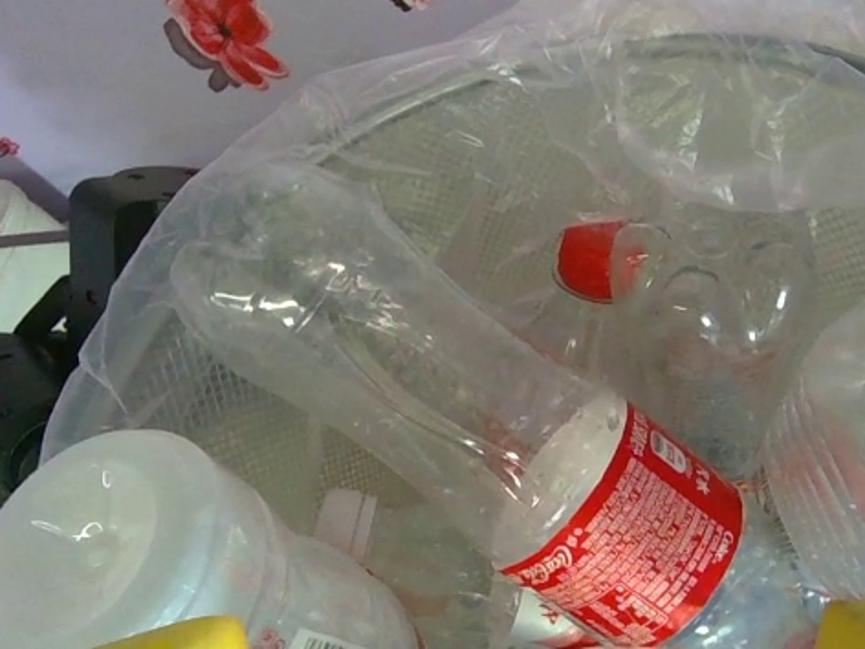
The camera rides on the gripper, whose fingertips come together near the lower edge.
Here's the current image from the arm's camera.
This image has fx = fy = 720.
Is the red cap on the gripper's right or left side?
a: right
b: left
a
With respect to the gripper, is the bottle at (132, 536) located on the left or on the right?
a: left
b: right
a
Tell me the gap between the fingertips and the white-red label at (636, 563).
a: 9.6 centimetres
b: 6.2 centimetres
c: 4.0 centimetres
d: 2.6 centimetres
a
remaining fingertip advance to the red cap?
a: 31.3 centimetres
b: 17.8 centimetres
b
Give me the depth of the bottle at (132, 536).
a: 7.9 centimetres
b: 4.5 centimetres
c: 13.8 centimetres
d: 2.6 centimetres
c
